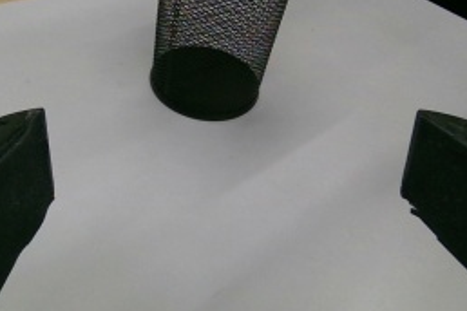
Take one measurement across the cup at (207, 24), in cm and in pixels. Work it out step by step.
True size ≈ 7.5 cm
Edges: (156, 22), (278, 27)
Size in the image = sqrt((278 - 156)^2 + (27 - 22)^2) = 122 px
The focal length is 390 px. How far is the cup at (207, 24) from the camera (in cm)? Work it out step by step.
Distance = focal length * true size / size in the image = 390 * 7.5 / 122 = 24.0 cm
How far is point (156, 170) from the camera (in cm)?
23.8
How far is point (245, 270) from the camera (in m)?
0.201
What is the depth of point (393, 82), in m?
0.348
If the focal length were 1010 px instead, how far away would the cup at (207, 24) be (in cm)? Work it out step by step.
Distance = focal length * true size / size in the image = 1010 * 7.5 / 122 = 62.1 cm
